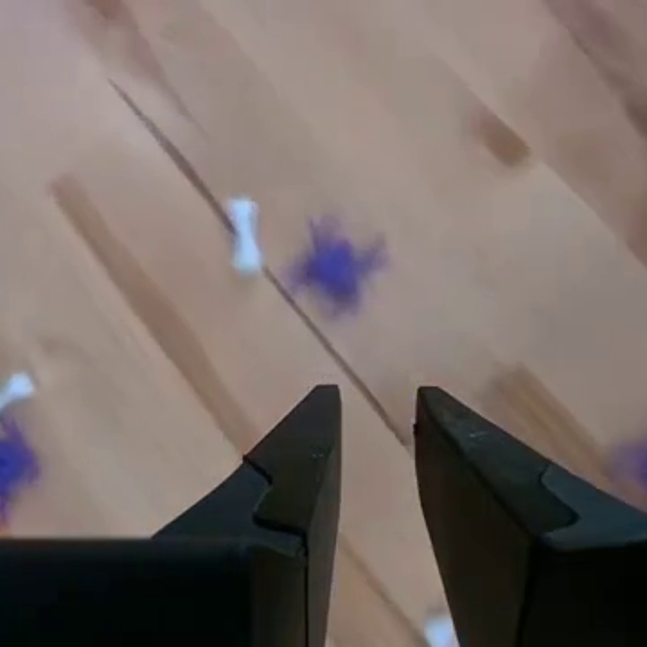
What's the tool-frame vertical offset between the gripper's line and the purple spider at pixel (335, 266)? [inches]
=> 0.3 inches up.
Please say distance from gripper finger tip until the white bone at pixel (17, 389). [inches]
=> 6.3 inches.
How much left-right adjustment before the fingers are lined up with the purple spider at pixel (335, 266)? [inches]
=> 0.4 inches left.
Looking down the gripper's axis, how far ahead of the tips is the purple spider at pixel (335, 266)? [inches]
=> 3.3 inches.
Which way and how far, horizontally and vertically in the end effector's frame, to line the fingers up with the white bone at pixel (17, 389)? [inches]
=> 4.9 inches left, 1.6 inches down.
